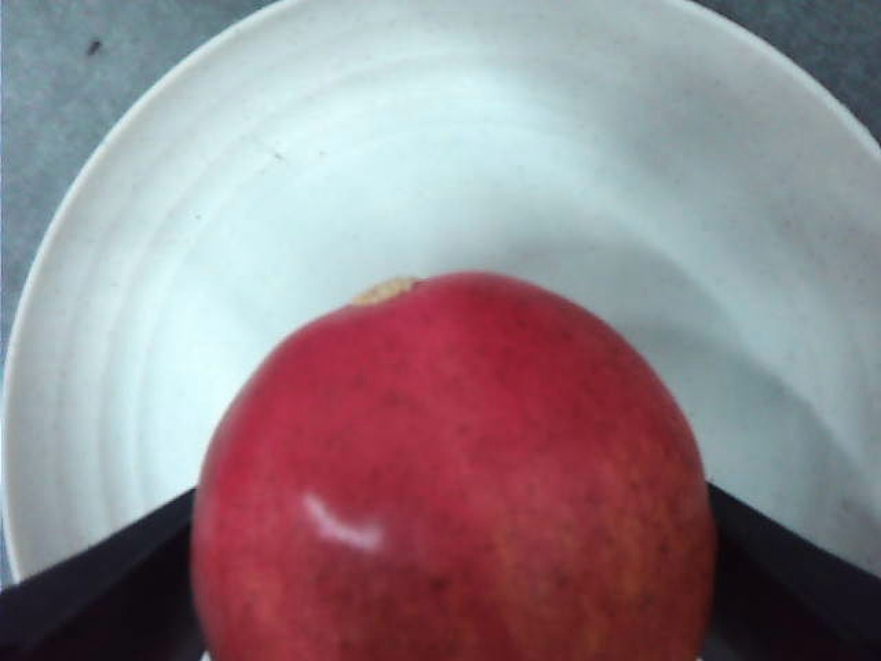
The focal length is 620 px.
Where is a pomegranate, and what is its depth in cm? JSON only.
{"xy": [454, 468], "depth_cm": 7.0}
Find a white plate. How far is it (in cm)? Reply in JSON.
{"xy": [482, 153], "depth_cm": 14.8}
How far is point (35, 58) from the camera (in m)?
0.170
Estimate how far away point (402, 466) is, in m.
0.070
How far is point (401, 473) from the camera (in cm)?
7.0
